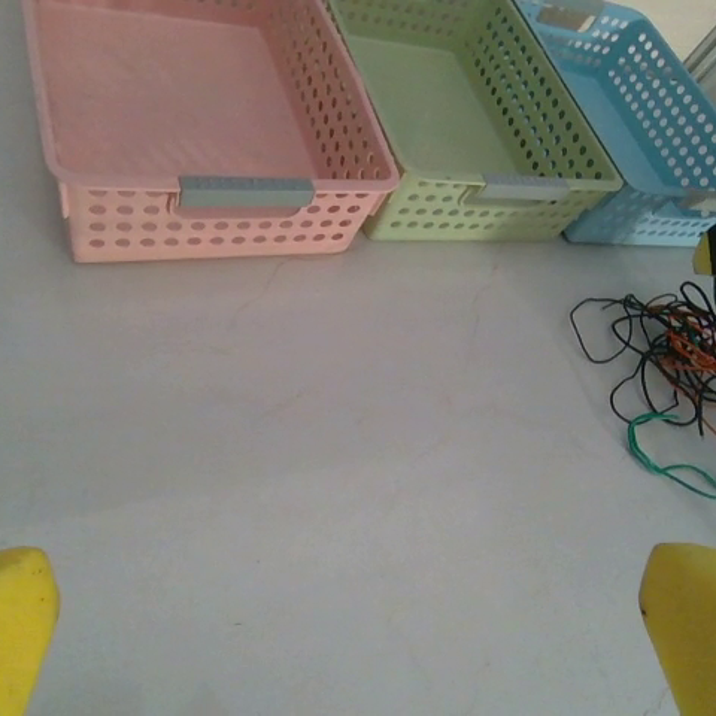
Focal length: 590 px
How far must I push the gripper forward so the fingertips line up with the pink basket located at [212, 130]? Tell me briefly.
That'd be 16.5 inches.
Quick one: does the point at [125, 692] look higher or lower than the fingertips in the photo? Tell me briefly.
The point at [125, 692] is lower in the photo.
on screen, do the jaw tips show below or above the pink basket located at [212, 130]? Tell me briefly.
The jaw tips appear below the pink basket located at [212, 130] in the camera image.
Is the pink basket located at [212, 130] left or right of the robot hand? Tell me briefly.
Left!
